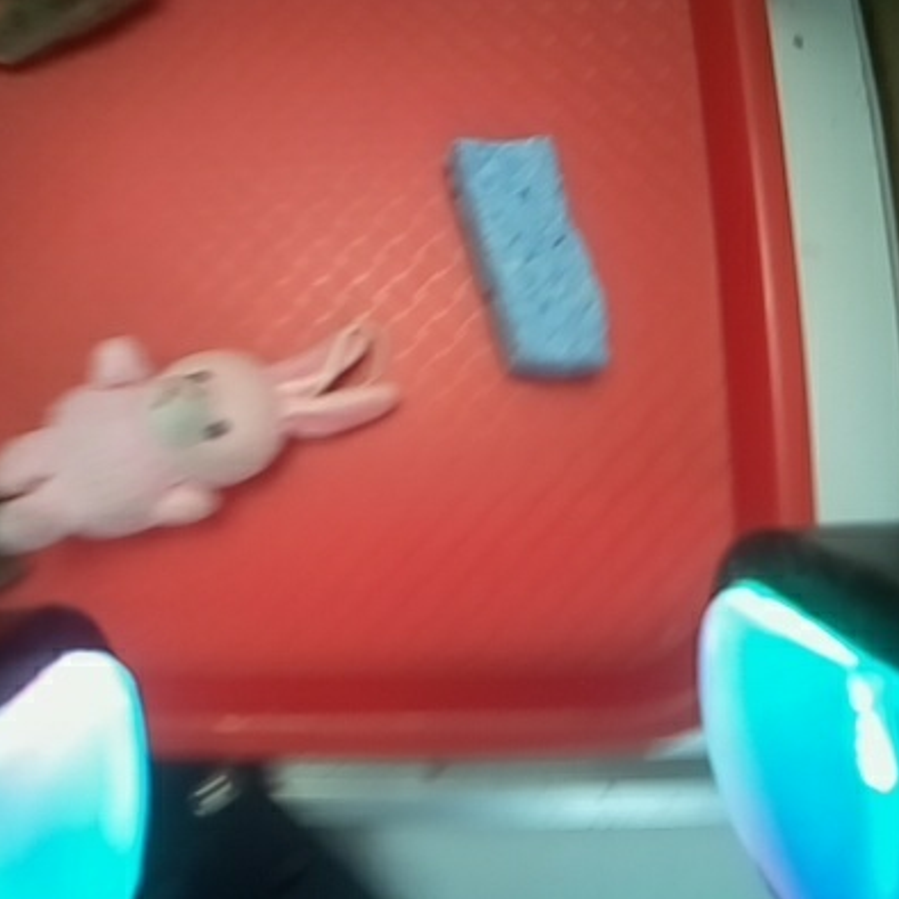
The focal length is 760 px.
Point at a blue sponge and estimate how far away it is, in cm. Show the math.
Location: (528, 252)
Opposite edges: (495, 143), (567, 376)
Size in pixels = sqrt((567 - 495)^2 + (376 - 143)^2) = 244 px
True size ≈ 6.5 cm
Distance from the camera = focal length * true size / size in pixels = 760 * 6.5 / 244 = 20.2 cm
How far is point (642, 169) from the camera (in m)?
0.22
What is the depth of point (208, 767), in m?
0.20
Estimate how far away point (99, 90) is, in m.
0.22
